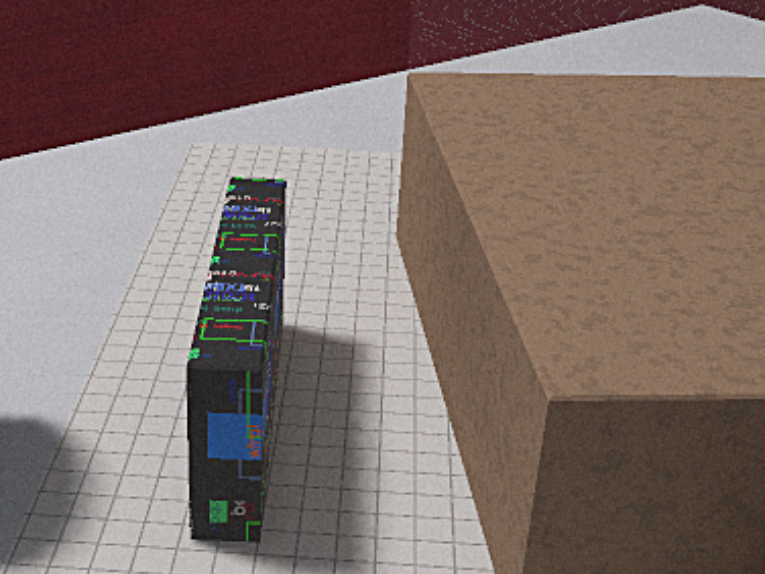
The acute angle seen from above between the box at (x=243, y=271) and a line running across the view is 89°.
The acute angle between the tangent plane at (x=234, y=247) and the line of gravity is 90°.
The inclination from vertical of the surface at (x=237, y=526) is 0°.
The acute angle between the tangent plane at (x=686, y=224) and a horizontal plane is 0°.
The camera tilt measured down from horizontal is 27°.
